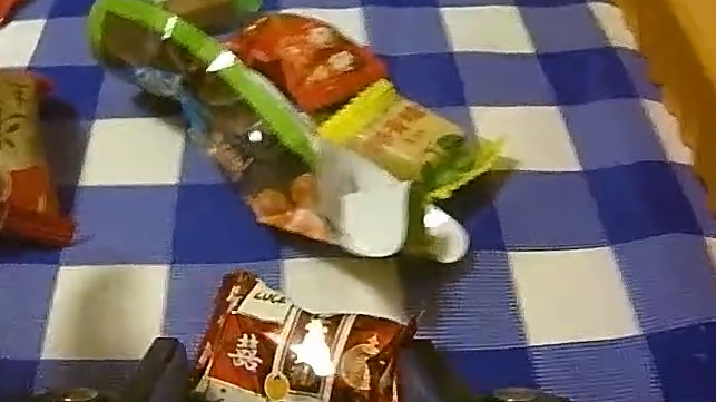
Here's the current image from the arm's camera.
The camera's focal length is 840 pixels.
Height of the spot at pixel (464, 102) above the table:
0 inches.
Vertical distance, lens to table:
6 inches.
